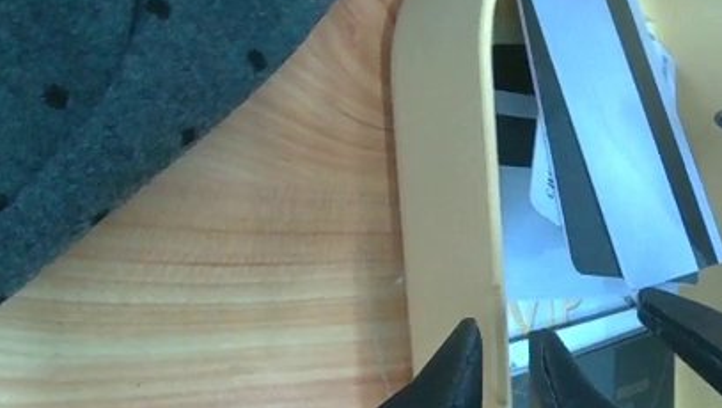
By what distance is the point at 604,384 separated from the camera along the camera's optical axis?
0.208 meters

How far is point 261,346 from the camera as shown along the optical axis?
0.577ft

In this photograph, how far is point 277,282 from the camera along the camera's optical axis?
0.581ft

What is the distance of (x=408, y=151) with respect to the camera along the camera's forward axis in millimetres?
173

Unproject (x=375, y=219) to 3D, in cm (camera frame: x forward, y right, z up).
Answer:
(18.8, 0.4, -0.4)

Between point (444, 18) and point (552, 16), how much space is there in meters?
0.036

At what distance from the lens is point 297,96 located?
0.177 metres

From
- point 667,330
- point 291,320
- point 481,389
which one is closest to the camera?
point 481,389

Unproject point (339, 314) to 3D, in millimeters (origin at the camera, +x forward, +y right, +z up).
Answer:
(184, -4, -26)

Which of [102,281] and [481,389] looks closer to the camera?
[481,389]

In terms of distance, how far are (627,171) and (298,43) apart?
8.1 centimetres

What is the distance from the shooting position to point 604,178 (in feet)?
0.567

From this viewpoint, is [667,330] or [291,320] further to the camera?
[291,320]

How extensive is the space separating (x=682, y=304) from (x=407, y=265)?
6.4 cm

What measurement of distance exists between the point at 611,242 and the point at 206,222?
88 millimetres

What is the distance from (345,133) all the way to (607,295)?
8.6cm

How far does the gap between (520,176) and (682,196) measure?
1.74 inches

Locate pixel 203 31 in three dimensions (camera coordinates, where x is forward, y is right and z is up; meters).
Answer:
(0.152, -0.028, 0.032)

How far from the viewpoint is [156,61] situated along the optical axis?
14.2 centimetres

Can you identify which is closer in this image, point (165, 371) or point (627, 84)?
point (165, 371)

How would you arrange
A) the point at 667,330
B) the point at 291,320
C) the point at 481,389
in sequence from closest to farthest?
the point at 481,389
the point at 667,330
the point at 291,320

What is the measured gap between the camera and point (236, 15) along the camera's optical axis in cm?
16.0

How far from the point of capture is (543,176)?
177 mm
